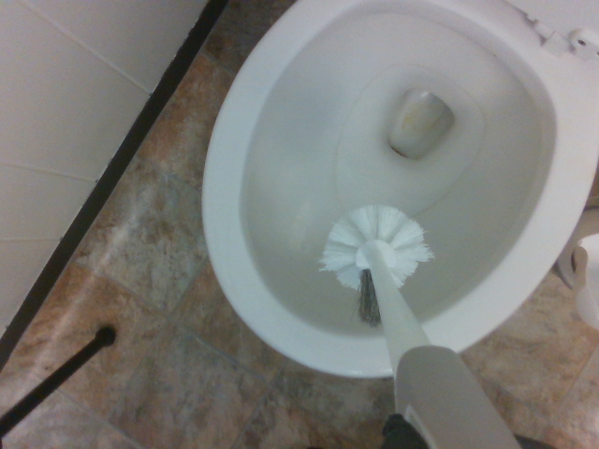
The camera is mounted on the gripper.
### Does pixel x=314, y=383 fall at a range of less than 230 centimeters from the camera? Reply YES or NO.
YES.

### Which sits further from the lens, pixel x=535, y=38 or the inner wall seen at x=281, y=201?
The inner wall seen at x=281, y=201.

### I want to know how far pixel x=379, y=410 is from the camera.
~0.916 meters.

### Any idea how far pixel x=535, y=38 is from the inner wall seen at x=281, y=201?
~0.313 meters.

